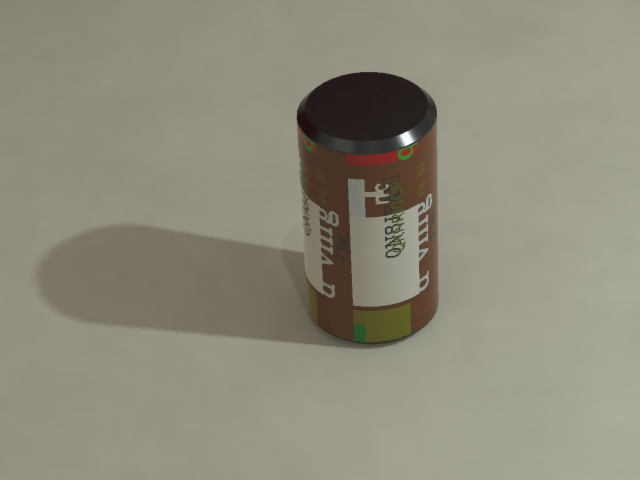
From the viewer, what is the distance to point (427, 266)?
1.083 meters

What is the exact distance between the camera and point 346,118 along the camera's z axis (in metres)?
1.041

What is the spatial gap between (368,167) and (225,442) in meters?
0.146

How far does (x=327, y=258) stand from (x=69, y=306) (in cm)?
14.6

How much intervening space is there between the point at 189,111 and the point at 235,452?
0.286m

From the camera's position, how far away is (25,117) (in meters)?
1.270

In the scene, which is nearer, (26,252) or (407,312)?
(407,312)

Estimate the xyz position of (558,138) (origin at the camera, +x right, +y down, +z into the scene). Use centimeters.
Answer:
(13.2, -5.6, 123.3)

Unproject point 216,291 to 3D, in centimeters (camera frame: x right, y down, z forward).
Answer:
(-5.3, 2.6, 113.8)

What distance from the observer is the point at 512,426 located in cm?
104.9

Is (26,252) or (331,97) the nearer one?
(331,97)

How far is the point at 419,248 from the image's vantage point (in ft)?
3.512

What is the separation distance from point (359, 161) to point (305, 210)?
55 millimetres

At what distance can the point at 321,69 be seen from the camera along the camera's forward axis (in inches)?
51.08

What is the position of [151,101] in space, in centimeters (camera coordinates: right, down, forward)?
(-9.6, -7.9, 127.8)

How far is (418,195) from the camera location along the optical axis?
1.051 metres

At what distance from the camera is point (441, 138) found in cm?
123.7

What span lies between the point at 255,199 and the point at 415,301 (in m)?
0.147

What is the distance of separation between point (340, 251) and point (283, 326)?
0.069 metres

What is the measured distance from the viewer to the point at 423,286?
3.567 feet
